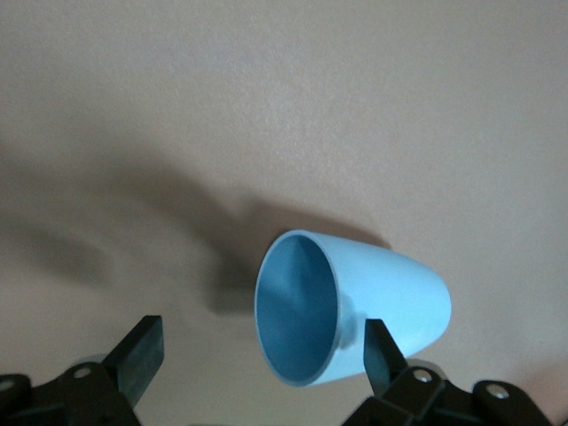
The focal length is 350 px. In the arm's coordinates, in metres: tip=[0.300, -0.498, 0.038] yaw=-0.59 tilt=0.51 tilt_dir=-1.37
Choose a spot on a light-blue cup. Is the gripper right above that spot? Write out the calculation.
Light-blue cup: at (322, 283)
Where the gripper would land: (239, 291)
Offset right in the image ~ 0.053 m
Offset up in the image ~ -0.008 m (measured in the arm's xy plane; from this camera angle, the point appears above the landing spot)
Image right, in the arm's axes = (cos(yaw), sin(yaw)) = (cos(-0.59), sin(-0.59)) = (0.831, -0.556)
Image up, in the arm's axes = (-sin(yaw), cos(yaw)) = (0.556, 0.831)
Move = offset right * image right + offset up * image up = 0.053 * (0.831, -0.556) + (-0.008) * (0.556, 0.831) = (0.040, -0.036) m
New position = tip + move = (0.300, -0.498) + (0.040, -0.036) = (0.340, -0.534) m
Length of the move = sqrt(0.040**2 + (-0.036)**2) = 0.054 m
Lined up (within 0.02 m)? 0.054 >= 0.02, so no
